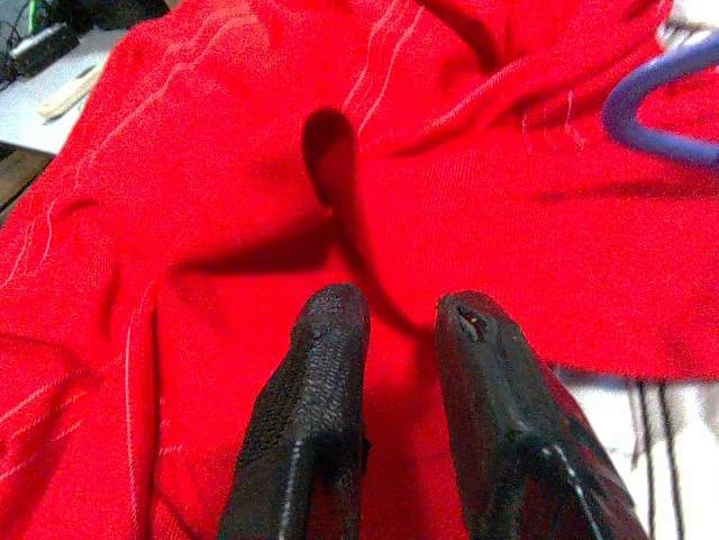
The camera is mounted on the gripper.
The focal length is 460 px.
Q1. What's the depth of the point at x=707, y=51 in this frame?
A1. The camera is 9.7 centimeters from the point at x=707, y=51.

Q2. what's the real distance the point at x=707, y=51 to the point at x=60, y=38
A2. roughly 113.0 centimeters

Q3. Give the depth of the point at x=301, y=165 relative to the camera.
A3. Around 11.3 centimeters.

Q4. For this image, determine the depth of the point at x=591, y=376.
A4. 12.1 centimeters or so.

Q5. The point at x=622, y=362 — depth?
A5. 11.5 centimeters or so.

